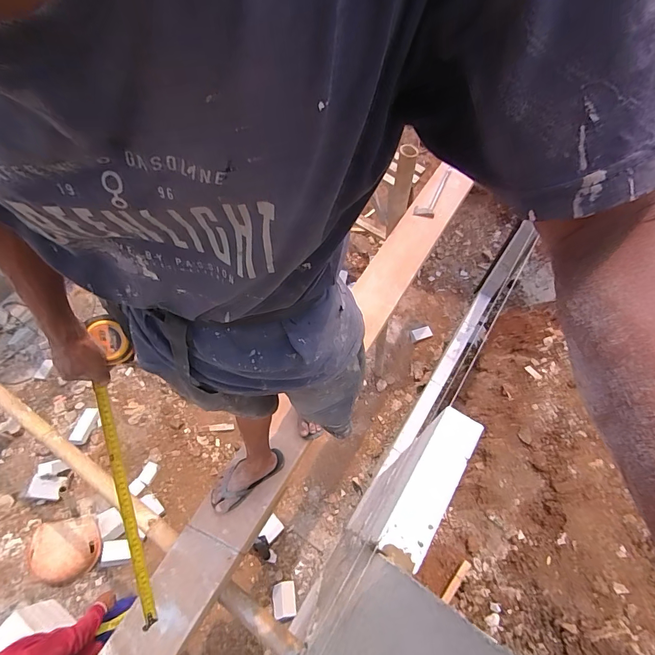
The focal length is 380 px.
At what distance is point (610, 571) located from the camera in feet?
6.146

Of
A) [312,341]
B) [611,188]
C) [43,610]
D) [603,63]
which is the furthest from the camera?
[43,610]

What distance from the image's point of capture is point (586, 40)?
5.92 inches

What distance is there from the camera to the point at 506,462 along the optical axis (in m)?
2.283

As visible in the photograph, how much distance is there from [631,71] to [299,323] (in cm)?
33.2

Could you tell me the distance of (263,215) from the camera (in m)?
0.235

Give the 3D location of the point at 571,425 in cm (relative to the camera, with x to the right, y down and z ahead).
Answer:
(145.4, 58.2, 224.7)

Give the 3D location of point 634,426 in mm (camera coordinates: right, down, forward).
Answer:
(120, 39, 148)

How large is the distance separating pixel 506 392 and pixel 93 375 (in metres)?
2.516

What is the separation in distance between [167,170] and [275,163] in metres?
0.059

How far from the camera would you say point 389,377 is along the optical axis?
114.68 inches

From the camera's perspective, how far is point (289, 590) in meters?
2.288

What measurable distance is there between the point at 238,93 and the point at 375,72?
0.205 feet

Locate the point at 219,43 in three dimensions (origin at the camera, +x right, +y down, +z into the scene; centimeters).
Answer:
(-4.3, -11.3, 15.0)

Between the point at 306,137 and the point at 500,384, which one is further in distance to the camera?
the point at 500,384

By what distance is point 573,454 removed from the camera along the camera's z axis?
2.173 m

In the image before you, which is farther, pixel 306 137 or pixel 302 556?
pixel 302 556

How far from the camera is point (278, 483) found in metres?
1.112

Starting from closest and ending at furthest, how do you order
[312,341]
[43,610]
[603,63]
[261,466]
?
[603,63] → [312,341] → [261,466] → [43,610]

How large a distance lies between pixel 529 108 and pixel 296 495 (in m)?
2.784

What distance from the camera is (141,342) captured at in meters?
0.495

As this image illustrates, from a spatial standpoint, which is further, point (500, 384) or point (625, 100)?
point (500, 384)

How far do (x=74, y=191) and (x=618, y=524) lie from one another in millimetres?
2674
